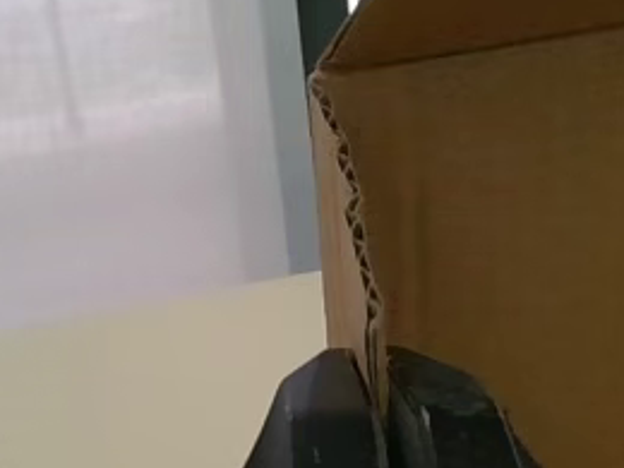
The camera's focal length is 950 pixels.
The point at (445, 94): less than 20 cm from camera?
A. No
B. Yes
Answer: B. Yes
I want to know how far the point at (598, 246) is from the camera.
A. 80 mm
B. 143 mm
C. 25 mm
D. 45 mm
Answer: B. 143 mm
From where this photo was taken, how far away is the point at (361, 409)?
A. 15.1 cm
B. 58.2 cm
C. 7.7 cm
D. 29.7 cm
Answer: C. 7.7 cm
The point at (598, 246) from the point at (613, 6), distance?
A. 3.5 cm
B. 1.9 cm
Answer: A. 3.5 cm
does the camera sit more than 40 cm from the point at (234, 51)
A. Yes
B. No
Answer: A. Yes
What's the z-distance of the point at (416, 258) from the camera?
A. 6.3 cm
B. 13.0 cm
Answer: B. 13.0 cm
